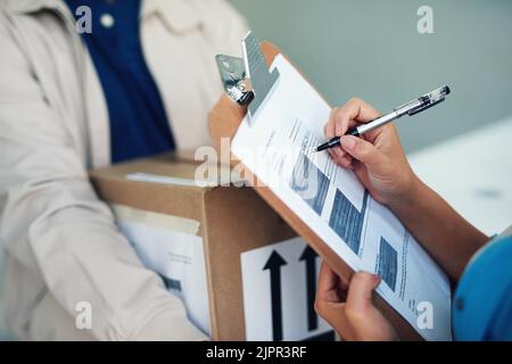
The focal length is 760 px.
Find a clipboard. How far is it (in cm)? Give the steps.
Position in the image: (226, 129)
Endpoints: (220, 99), (399, 338)
Span in the image = sqrt((399 - 220)^2 + (338 - 99)^2) = 299 px
Actual span: about 26.6 cm
Distance = focal length * actual span / span in the image = 760 * 26.6 / 299 = 67.6 cm
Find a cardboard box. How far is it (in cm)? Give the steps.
Position in the image: (215, 224)
Endpoints: (135, 160), (304, 315)
Span in the image = sqrt((304 - 135)^2 + (315 - 160)^2) = 229 px
Actual span: about 24.9 cm
Distance = focal length * actual span / span in the image = 760 * 24.9 / 229 = 82.6 cm
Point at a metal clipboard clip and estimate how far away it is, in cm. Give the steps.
Position in the image: (247, 75)
Endpoints: (242, 39), (253, 118)
Span in the image = sqrt((253 - 242)^2 + (118 - 39)^2) = 80 px
Actual span: about 7.2 cm
Distance = focal length * actual span / span in the image = 760 * 7.2 / 80 = 68.4 cm
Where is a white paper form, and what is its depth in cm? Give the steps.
Position in the image: (339, 201)
Endpoints: (262, 106), (451, 338)
Span in the image = sqrt((451 - 262)^2 + (338 - 106)^2) = 299 px
Actual span: about 28.1 cm
Distance = focal length * actual span / span in the image = 760 * 28.1 / 299 = 71.4 cm
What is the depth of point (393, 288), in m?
0.704
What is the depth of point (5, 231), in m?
0.947
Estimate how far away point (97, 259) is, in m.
0.881
